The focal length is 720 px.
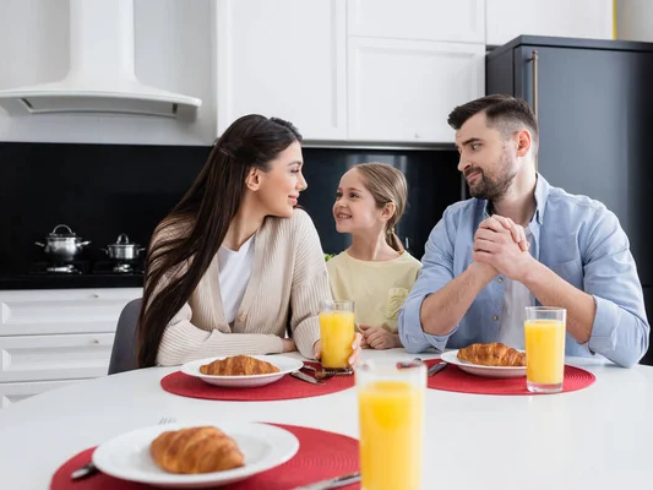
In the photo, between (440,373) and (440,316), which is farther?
(440,316)

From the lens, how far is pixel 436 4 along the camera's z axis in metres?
3.44

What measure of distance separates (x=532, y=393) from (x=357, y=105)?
2.41 meters

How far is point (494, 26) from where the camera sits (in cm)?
349

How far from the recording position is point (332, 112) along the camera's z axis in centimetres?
337

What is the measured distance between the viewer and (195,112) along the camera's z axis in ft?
11.2

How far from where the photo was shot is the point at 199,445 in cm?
73

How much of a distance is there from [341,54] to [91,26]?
1122mm

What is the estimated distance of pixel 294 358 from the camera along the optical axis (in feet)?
5.12

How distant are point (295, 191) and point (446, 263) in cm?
44

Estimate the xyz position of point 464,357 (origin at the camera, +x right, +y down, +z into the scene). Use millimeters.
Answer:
(252, 204, 1315)

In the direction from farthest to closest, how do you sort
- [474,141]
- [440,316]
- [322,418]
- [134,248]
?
[134,248] > [474,141] > [440,316] > [322,418]

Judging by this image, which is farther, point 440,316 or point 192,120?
point 192,120

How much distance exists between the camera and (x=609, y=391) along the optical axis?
120cm

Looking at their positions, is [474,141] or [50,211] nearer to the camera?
[474,141]

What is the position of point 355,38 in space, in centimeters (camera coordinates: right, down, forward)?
(14, -96, 337)

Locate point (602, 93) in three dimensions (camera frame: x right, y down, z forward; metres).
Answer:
(1.26, -0.69, 3.29)

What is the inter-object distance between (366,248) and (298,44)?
1339 mm

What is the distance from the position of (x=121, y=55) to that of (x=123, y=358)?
1.92 m

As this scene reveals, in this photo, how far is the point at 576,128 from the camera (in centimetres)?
326

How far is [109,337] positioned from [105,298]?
0.16 m

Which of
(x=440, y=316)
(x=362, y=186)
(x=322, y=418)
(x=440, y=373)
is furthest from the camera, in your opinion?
(x=362, y=186)

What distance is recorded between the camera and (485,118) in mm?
1965
